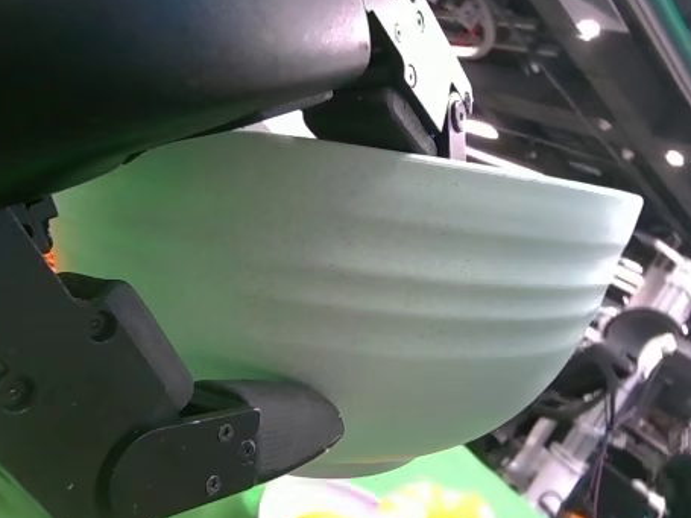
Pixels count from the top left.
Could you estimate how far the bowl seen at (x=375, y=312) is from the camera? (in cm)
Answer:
9.3 cm
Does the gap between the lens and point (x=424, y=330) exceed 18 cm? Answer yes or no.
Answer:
No
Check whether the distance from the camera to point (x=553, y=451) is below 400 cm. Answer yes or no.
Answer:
Yes
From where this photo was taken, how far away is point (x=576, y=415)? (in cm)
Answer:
204.2 cm
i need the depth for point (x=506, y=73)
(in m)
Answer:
4.862 m
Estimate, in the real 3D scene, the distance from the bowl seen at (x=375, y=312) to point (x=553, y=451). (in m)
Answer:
2.982 m
